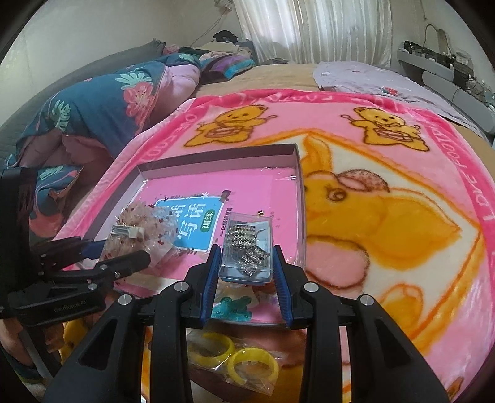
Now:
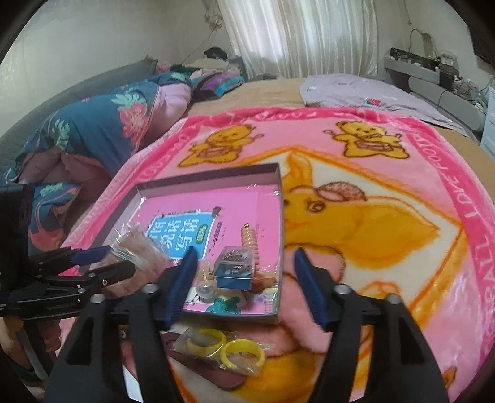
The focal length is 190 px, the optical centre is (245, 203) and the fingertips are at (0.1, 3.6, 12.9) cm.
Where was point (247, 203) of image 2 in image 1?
[260, 188]
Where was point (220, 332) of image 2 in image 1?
[227, 338]
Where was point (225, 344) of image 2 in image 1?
[233, 354]
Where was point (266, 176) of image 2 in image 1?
[282, 158]
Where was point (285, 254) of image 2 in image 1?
[307, 247]
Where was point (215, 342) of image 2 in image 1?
[221, 351]
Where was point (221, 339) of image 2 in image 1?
[228, 347]
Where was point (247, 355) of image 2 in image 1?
[257, 365]
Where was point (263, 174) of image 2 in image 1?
[278, 156]
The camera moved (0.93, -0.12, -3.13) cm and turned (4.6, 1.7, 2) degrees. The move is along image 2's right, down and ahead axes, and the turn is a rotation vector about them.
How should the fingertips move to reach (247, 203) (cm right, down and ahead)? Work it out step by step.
In image 1: (260, 188)
Lens distortion: small
Without the rotation = (260, 188) rotated by (-4.6, -1.7, -2) degrees = (254, 203)
Shift in x = 254 - 247 = 7 px, too small to triangulate
Estimated depth: about 28.9 cm
Right of the camera = (x - centre x) * depth / focal length = (247 - 245) * 28.9 / 190 = 0.3 cm
Down from the camera = (y - centre y) * depth / focal length = (203 - 203) * 28.9 / 190 = 0.0 cm
Offset = (right, down, depth) - fingertips = (0.3, 0.0, 28.9) - (0.1, 3.6, 12.9) = (0.2, -3.6, 16.0) cm
Would closing now pinch that exact spot? no
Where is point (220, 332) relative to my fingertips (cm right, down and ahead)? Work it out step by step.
In image 1: (227, 338)
Lens distortion: noticeable, but triangulation still works here
Without the rotation = (227, 338) rotated by (-4.6, -1.7, -2) degrees = (225, 364)
Shift in y = 364 - 332 = 32 px
Pixels from centre = 364 - 203 = 161 px
Depth = (focal length * move down - pixels from centre * move ahead) / shift = (190 * (-0.12) - 161 * (-3.13)) / 32 = (-22.8 - (-503.93)) / 32 = 481.13 / 32 = 15.0 cm
Right of the camera: about -2.4 cm
Down from the camera: about 12.2 cm
Offset = (right, down, depth) - fingertips = (-2.4, 12.2, 15.0) - (0.1, 3.6, 12.9) = (-2.5, 8.6, 2.1) cm
Would closing now pinch that exact spot? no
